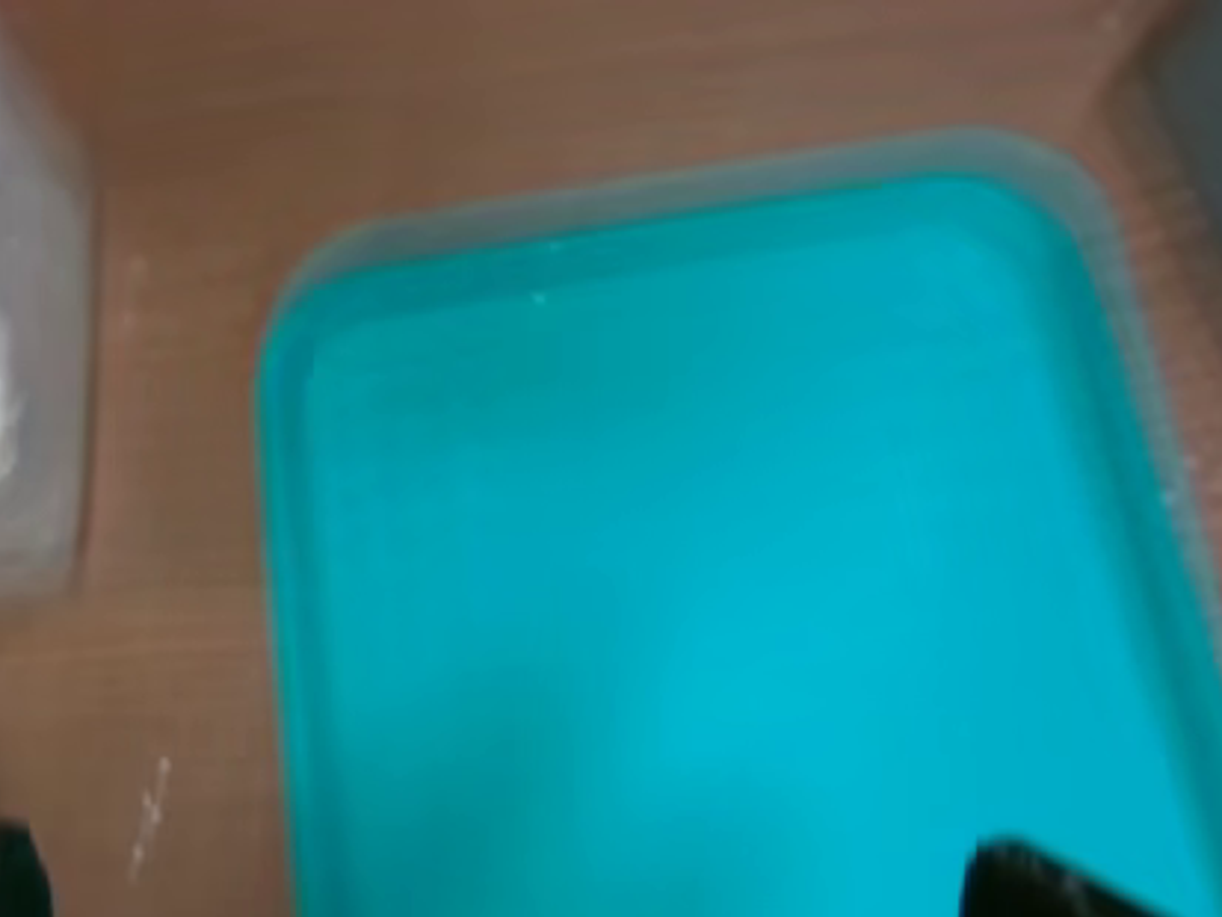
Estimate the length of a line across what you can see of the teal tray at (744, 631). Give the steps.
Physical size ≈ 30.4 cm
Edges: (282, 699), (1189, 564)
Size in the image = √((1189 - 282)² + (699 - 564)²) = 917 px
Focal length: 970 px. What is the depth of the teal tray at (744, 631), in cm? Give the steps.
Distance from the camera = focal length × physical size / size in the image = 970 × 30.4 / 917 = 32.2 cm
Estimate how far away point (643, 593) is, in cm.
33.5
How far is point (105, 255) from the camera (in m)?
0.385
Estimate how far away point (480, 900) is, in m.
0.316
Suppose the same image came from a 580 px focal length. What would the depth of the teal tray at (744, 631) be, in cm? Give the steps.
Distance from the camera = focal length × physical size / size in the image = 580 × 30.4 / 917 = 19.2 cm
